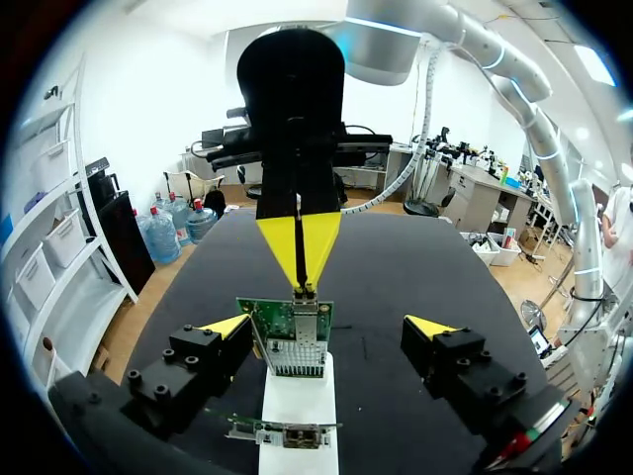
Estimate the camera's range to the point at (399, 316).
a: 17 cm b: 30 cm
b
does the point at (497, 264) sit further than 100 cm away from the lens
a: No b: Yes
b
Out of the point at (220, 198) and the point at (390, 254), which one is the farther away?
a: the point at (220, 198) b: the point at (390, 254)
a
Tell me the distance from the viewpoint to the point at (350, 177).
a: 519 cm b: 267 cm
b
